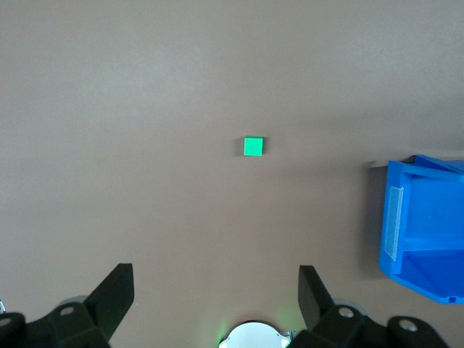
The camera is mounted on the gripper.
<question>Is the green cube at a distance of less than 300 mm from the tips of the gripper fingers? (Y/N)</question>
<answer>N.</answer>
